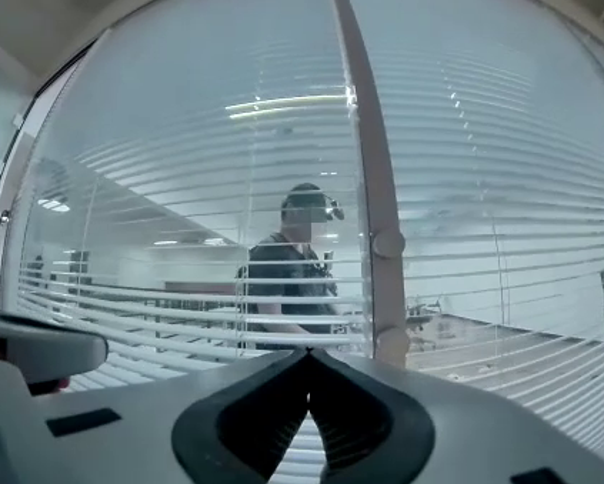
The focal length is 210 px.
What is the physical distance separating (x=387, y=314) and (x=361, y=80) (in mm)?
308

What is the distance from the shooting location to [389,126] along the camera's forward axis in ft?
0.80

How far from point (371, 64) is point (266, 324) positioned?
39.5 centimetres

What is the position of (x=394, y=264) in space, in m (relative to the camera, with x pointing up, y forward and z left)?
(-0.023, 0.207, -0.094)

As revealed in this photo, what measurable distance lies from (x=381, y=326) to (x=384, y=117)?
251 mm

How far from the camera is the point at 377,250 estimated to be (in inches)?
8.31

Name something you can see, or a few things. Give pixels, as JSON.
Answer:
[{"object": "headset", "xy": [334, 210]}]

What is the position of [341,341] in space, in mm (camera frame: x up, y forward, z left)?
(-106, 215, -42)

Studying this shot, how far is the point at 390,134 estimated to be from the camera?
240mm

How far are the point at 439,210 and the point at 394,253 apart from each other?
3.21 inches

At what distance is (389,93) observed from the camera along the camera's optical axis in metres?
0.25

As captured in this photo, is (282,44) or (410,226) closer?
(410,226)

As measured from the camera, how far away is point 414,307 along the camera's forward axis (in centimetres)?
20.8

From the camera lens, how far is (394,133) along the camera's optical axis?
0.24 m

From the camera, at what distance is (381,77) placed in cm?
26.0

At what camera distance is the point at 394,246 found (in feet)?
0.69
